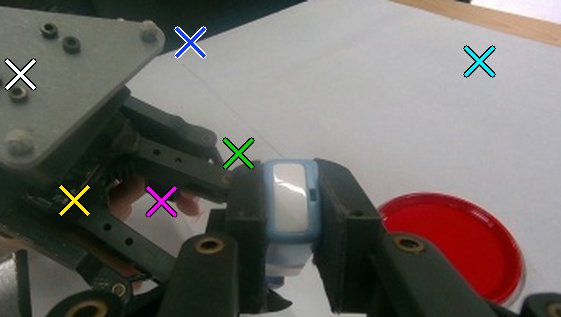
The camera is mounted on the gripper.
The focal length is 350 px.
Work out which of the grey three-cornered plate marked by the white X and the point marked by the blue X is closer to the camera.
Comparing how far the grey three-cornered plate marked by the white X and the point marked by the blue X are from the camera, the nearer is the grey three-cornered plate marked by the white X.
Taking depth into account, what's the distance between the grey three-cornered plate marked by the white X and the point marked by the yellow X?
distance from the grey three-cornered plate marked by the white X to the point marked by the yellow X is roughly 53 mm
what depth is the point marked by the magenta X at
The distance between the lens and the point marked by the magenta X is 260 mm.
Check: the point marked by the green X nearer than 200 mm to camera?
No
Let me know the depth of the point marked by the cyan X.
In this image, the depth of the point marked by the cyan X is roughly 358 mm.
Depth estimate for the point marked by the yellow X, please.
The z-distance from the camera to the point marked by the yellow X is 121 mm.
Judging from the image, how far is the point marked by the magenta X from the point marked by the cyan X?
A straight line from the point marked by the magenta X to the point marked by the cyan X would be 327 mm long.
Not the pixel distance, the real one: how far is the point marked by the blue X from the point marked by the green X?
The segment joining the point marked by the blue X and the point marked by the green X has a length of 930 mm.
